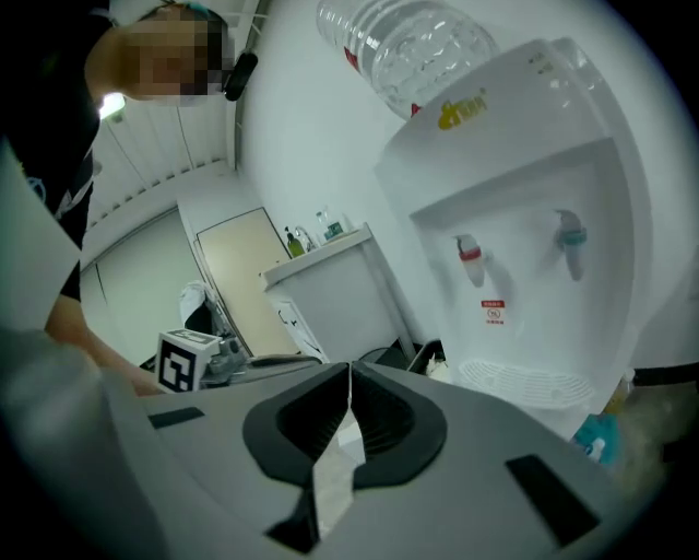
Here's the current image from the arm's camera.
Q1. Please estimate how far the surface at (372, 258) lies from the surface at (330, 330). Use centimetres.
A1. 38.7

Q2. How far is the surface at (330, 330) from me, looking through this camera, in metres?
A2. 0.641

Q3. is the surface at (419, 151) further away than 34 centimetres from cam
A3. no

